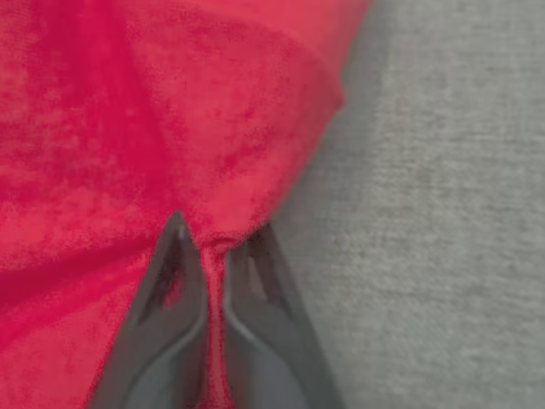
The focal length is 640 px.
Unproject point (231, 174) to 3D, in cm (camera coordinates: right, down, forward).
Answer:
(-0.7, -0.5, 10.2)

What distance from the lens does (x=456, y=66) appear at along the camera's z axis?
0.120m

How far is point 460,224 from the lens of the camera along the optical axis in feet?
0.353

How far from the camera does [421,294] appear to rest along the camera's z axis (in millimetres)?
105

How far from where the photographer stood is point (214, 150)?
10.3 cm

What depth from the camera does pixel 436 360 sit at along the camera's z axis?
100 mm

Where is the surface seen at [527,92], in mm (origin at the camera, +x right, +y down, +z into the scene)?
(44, -20, 115)

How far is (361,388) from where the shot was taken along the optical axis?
10.1 centimetres

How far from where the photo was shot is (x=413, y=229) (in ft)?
0.357

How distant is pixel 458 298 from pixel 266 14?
0.057m

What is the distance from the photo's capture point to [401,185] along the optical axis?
0.113 m

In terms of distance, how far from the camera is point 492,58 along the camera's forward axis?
0.391ft

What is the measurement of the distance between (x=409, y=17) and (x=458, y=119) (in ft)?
0.086

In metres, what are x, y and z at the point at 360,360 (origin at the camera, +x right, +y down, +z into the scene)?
(0.013, 0.024, 0.103)
